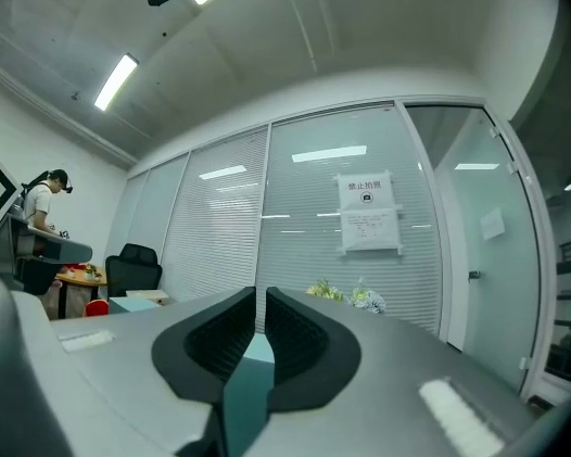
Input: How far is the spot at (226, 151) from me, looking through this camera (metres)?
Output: 1.410 metres.
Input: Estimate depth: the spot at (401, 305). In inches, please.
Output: 29.4 inches.
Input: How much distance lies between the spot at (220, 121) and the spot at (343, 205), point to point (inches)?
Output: 66.4 inches.
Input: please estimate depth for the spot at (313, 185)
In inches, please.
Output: 40.9 inches.
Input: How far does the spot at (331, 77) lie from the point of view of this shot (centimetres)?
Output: 120.2 centimetres.
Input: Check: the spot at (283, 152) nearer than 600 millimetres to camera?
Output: No.
